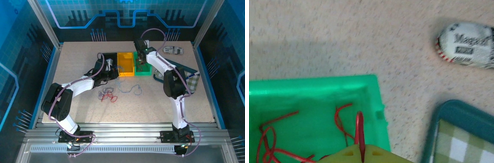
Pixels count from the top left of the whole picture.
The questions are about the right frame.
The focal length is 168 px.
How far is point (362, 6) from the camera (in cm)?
25.8
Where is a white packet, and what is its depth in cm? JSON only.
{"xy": [467, 45], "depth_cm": 23.6}
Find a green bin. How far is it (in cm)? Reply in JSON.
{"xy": [309, 111], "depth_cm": 19.1}
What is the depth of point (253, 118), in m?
0.156
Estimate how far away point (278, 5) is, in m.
0.226
